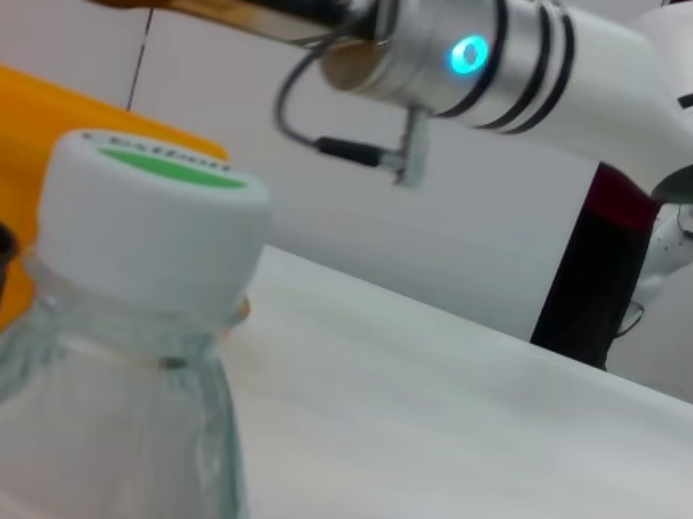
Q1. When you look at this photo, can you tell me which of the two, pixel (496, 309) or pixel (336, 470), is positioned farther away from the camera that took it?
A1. pixel (496, 309)

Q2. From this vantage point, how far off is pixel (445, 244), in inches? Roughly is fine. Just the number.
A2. 32

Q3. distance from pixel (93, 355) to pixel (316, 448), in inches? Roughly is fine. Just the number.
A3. 14

